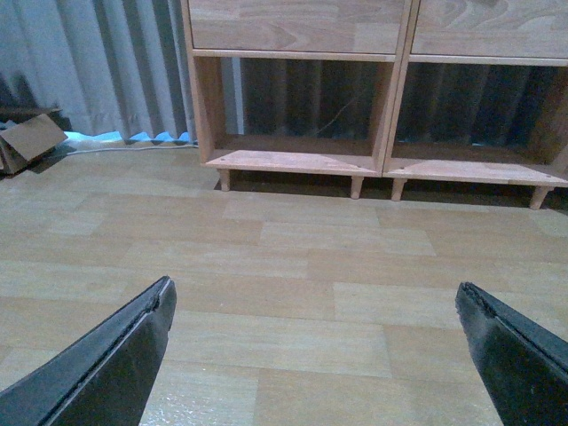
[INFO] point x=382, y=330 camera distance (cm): 74.8
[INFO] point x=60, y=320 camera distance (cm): 75.2
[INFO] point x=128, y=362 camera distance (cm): 7.7
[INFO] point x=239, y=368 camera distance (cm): 67.3
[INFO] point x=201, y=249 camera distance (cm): 96.5
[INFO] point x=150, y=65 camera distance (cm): 138.6
